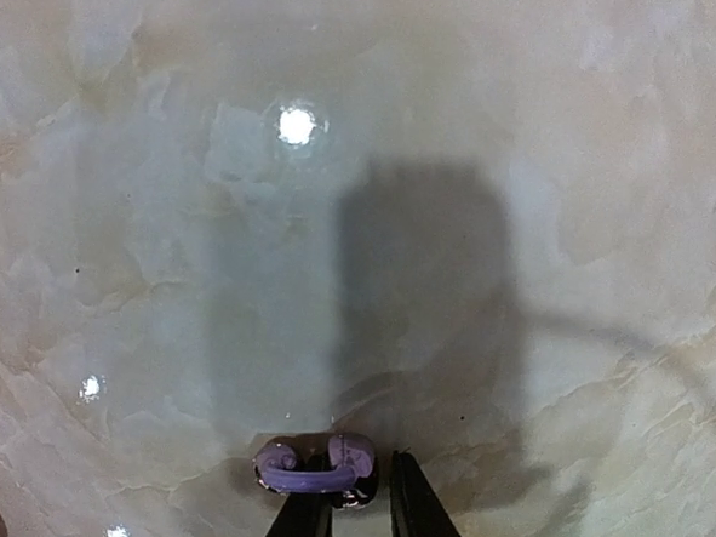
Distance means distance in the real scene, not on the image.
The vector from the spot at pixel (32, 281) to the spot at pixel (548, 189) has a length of thirteen centimetres.
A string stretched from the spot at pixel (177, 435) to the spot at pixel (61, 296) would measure five centimetres.
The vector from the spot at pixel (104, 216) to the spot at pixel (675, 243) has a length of fourteen centimetres.
